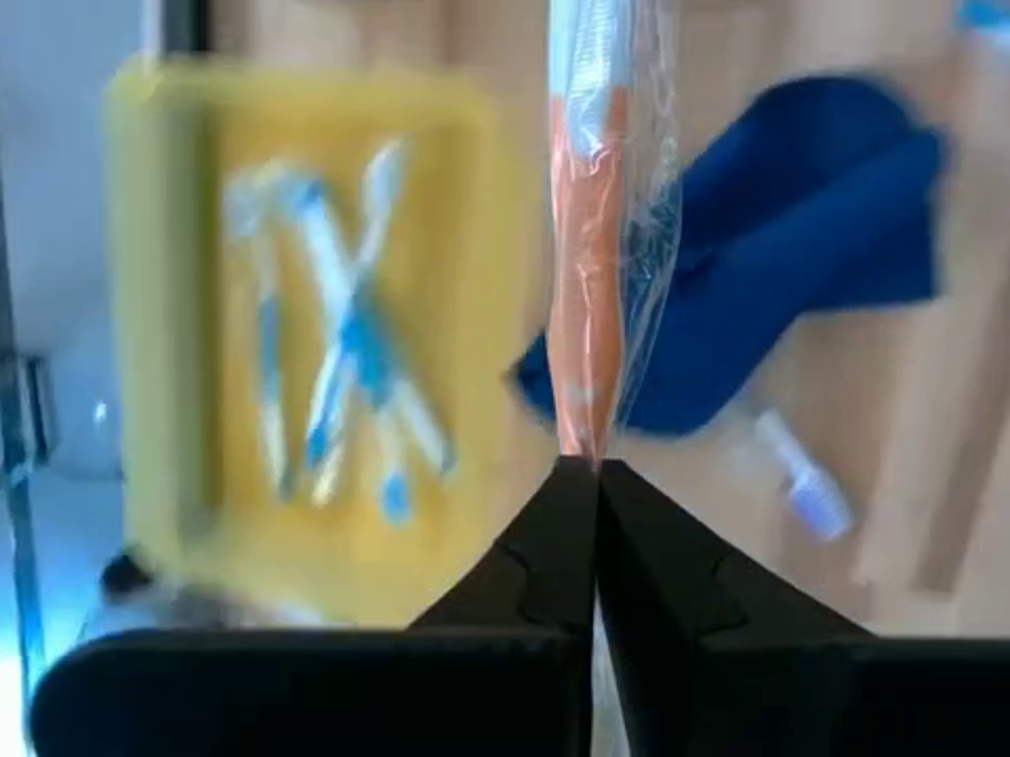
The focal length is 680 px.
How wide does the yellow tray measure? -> 205mm
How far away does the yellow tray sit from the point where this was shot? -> 350mm
